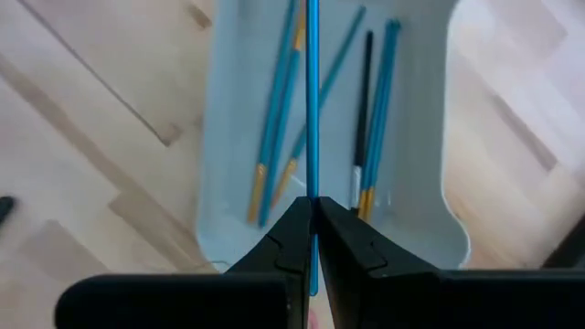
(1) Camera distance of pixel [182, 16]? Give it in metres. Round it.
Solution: 0.22
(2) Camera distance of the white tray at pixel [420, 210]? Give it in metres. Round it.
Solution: 0.22
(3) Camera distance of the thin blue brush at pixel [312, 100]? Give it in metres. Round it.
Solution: 0.10
